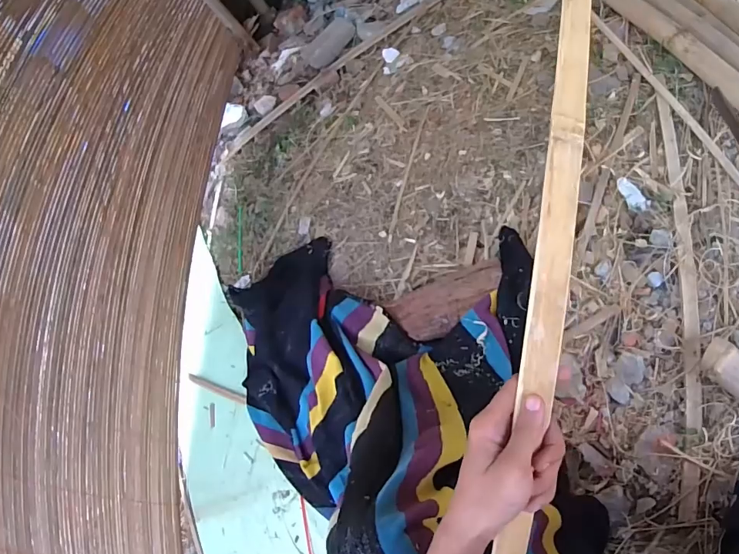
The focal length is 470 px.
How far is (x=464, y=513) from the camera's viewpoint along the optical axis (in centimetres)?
29.2

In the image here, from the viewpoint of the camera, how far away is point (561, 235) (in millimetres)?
309

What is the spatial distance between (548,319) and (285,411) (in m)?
0.92

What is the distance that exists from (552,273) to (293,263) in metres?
0.99

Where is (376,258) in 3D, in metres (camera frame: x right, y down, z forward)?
(0.018, -0.045, 1.171)

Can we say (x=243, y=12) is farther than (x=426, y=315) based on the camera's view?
Yes

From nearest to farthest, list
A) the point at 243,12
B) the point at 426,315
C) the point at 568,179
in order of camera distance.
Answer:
the point at 568,179 → the point at 426,315 → the point at 243,12

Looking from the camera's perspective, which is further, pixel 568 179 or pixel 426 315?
pixel 426 315

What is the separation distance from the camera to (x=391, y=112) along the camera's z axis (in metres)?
1.33

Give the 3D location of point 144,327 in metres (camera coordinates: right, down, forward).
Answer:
(-0.647, 0.153, 1.234)

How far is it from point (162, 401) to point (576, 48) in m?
1.34

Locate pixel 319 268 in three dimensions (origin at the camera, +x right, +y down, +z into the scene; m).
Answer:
(-0.125, -0.020, 1.186)

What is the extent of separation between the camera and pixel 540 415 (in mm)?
295

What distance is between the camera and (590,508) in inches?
26.21

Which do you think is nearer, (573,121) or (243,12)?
(573,121)

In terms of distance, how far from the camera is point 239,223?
4.915 feet

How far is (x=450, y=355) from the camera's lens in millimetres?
897

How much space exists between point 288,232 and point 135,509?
92.5cm

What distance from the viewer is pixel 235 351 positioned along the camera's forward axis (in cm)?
131.7

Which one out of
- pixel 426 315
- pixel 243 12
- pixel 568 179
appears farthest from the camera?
pixel 243 12

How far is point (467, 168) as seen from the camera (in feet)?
3.65

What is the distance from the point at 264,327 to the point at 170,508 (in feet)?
2.11

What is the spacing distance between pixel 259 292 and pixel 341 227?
0.28m
